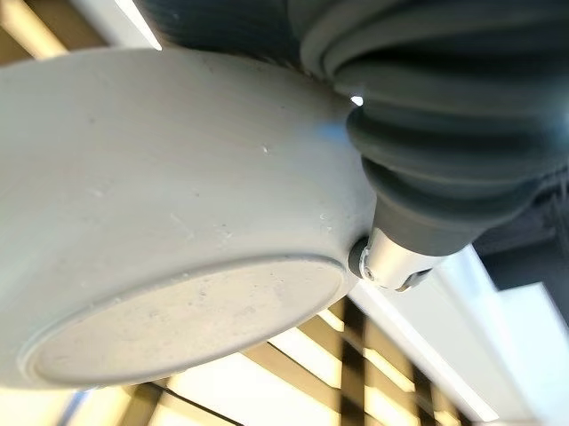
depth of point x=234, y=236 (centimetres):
10.8
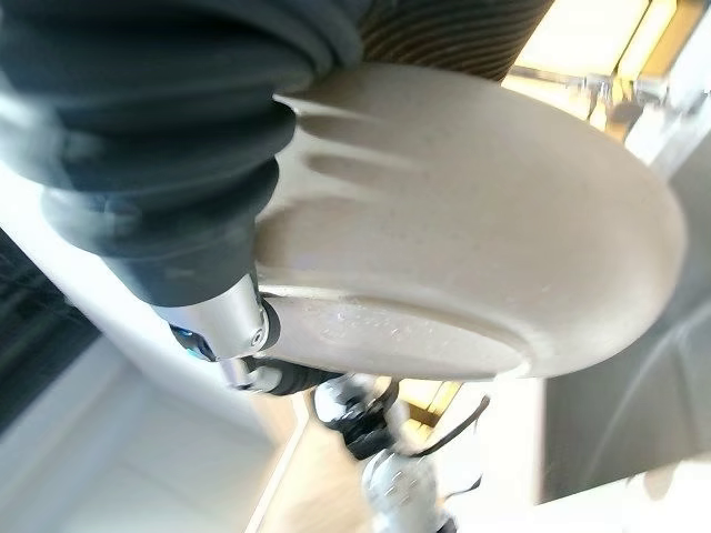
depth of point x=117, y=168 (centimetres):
8.8
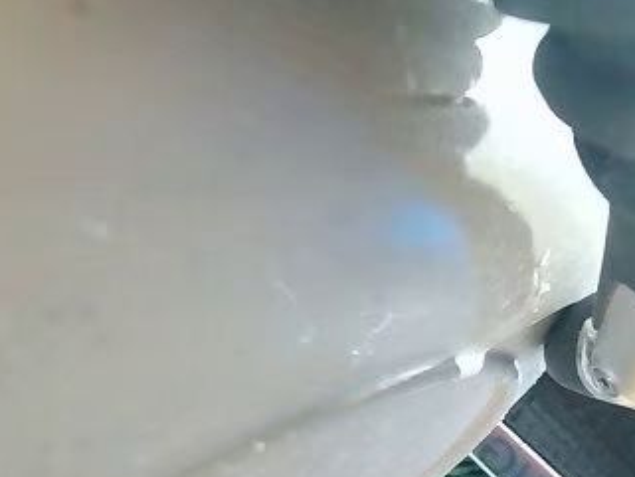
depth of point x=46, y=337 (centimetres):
12.2
